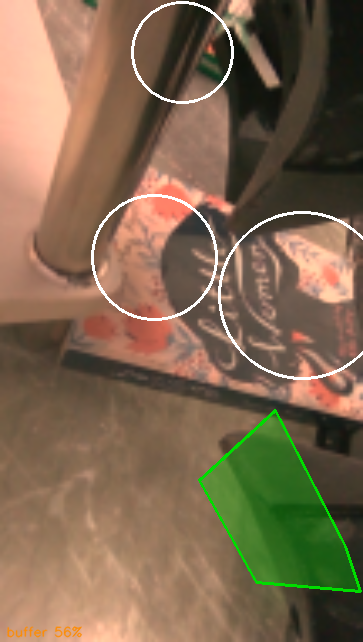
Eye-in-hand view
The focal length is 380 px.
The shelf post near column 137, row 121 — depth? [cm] 9.0
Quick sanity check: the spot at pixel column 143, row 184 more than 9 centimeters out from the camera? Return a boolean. True
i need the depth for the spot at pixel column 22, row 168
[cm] 14.9
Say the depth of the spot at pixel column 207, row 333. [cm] 20.9
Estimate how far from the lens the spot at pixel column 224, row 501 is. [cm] 19.1
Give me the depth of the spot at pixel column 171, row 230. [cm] 22.6
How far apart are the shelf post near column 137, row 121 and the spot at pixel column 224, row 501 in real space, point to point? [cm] 17.6
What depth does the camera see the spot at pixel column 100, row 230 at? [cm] 12.1
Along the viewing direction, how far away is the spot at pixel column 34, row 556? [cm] 14.3
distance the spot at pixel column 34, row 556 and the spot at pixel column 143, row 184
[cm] 19.6
